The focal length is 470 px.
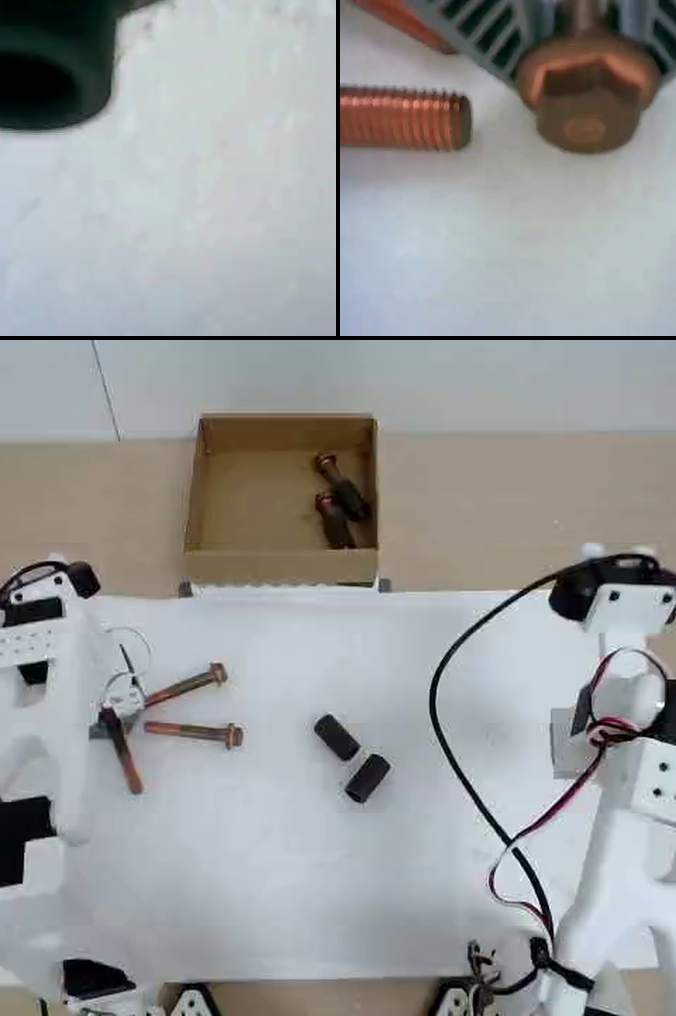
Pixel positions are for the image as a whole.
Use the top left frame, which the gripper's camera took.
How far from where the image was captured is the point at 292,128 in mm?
228

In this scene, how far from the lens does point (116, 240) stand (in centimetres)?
24.8

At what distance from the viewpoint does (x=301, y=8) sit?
214mm

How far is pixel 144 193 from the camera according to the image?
0.792ft

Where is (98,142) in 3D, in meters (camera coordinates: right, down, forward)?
(-0.034, -0.012, 0.237)

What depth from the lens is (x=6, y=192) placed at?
0.247 metres

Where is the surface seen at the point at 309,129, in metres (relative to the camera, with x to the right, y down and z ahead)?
(0.069, -0.019, 0.227)

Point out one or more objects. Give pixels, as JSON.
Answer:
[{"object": "black sleeve", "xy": [13, 69]}]

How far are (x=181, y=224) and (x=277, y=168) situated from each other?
0.185 ft

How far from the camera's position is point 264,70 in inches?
8.76

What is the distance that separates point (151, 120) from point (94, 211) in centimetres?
5.5

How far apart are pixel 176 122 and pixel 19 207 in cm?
8.9

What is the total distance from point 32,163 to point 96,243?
2.00 inches

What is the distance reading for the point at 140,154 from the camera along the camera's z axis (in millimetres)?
237

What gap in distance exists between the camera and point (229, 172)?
0.772 ft
